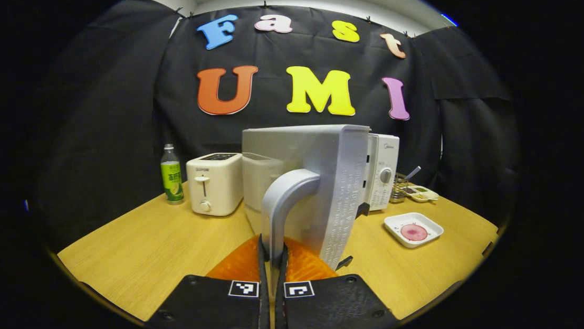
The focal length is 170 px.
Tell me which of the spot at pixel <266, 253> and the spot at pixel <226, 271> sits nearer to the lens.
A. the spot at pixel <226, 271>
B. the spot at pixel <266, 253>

A

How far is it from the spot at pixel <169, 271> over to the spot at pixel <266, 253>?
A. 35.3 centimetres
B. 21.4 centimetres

B

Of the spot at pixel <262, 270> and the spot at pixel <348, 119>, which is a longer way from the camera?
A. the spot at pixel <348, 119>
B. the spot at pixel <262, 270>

A

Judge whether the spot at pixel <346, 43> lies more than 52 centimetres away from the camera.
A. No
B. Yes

B

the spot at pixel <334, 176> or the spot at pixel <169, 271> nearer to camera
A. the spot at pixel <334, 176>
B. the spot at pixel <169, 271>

A

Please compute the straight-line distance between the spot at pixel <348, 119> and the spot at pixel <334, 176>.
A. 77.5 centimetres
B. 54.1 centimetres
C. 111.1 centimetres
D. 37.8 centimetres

A

